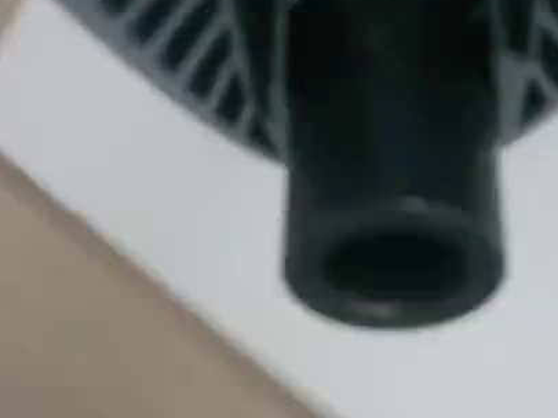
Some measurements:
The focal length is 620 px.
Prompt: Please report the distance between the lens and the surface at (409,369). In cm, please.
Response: approx. 30.0 cm

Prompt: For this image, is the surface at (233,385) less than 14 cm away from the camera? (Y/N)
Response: N

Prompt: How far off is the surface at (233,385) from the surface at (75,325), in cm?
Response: approx. 7.5 cm

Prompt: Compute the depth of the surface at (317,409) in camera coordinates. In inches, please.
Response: approx. 11.5 in

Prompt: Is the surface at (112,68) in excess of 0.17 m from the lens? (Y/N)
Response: Y

